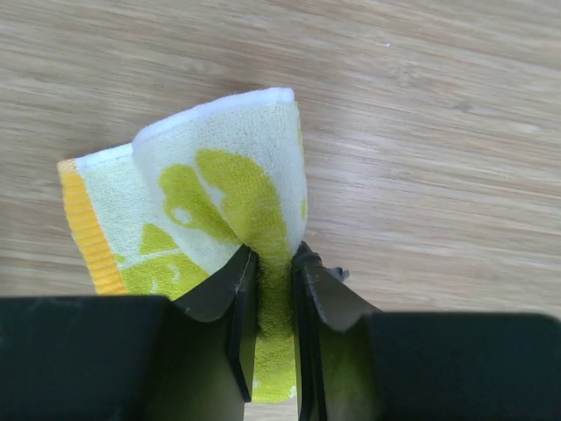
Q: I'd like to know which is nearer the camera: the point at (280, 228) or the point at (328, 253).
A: The point at (280, 228)
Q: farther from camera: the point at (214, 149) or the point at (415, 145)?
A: The point at (415, 145)
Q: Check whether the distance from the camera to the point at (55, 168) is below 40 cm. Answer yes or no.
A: Yes
